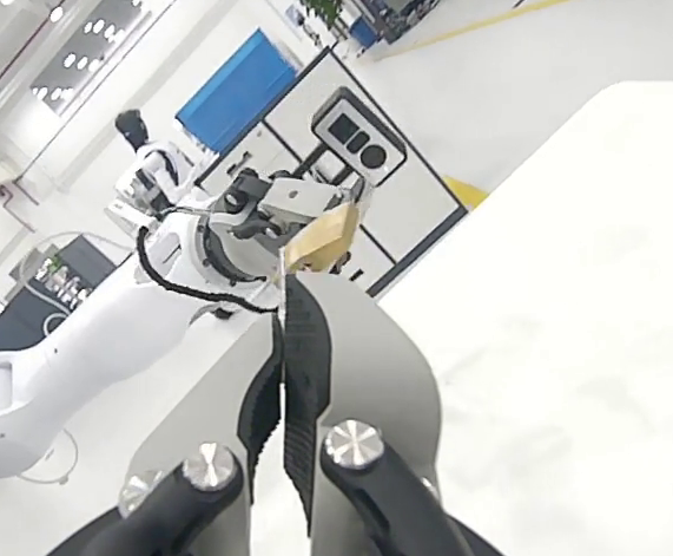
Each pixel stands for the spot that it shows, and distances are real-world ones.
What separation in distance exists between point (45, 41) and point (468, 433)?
6.768m

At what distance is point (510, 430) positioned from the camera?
0.400 meters

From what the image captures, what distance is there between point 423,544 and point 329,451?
20 millimetres

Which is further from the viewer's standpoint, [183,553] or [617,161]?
[617,161]

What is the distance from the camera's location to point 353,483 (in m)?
0.083

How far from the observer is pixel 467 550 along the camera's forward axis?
2.92 inches

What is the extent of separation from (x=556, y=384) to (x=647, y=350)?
59 millimetres

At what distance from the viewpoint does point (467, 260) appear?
2.015 feet

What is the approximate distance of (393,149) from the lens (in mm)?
403

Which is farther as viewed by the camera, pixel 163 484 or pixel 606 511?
pixel 606 511

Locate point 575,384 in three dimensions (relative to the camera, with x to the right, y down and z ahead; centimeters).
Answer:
(15.5, 6.9, 39.1)

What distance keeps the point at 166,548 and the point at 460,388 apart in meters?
0.424

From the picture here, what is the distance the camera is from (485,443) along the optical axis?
408mm

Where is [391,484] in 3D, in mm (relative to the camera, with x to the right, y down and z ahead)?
(8, 29, 80)

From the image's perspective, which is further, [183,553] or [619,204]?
[619,204]

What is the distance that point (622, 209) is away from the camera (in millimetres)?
490

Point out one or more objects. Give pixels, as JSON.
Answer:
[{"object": "padlock", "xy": [325, 239]}]

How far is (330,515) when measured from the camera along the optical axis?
0.084 m
